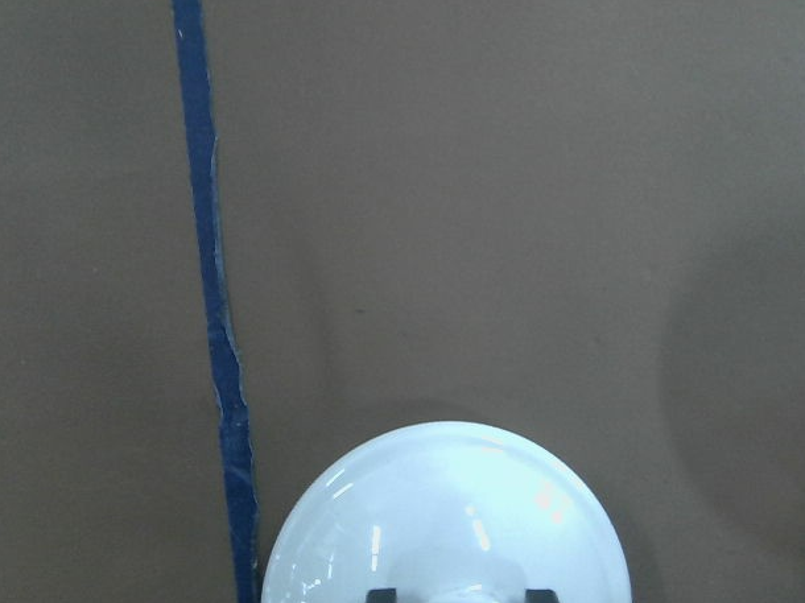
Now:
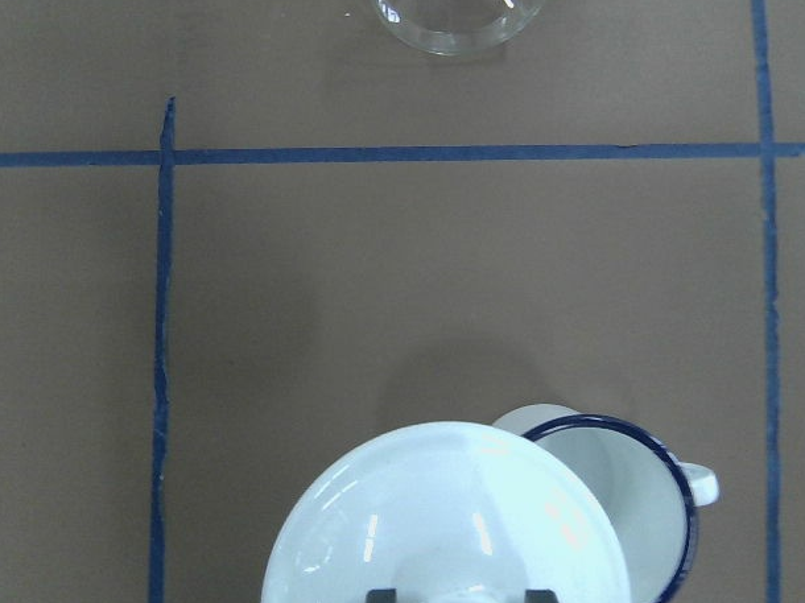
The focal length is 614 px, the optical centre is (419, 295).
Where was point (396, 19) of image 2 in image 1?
out of view
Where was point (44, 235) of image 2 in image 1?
out of view
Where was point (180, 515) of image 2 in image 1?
out of view
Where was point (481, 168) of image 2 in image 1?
out of view
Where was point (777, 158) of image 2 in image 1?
out of view
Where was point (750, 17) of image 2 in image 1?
out of view
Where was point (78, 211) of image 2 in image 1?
[14, 48]
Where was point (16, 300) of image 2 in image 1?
out of view
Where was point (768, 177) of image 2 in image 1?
out of view
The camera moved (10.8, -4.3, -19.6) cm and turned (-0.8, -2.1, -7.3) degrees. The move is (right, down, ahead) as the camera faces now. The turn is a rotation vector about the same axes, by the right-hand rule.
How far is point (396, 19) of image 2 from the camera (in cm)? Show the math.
Same point in image 1: out of view, so can't triangulate
Depth ≈ 40.9 cm
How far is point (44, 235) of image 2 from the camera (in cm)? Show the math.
Same point in image 1: out of view, so can't triangulate
Depth ≈ 39.4 cm
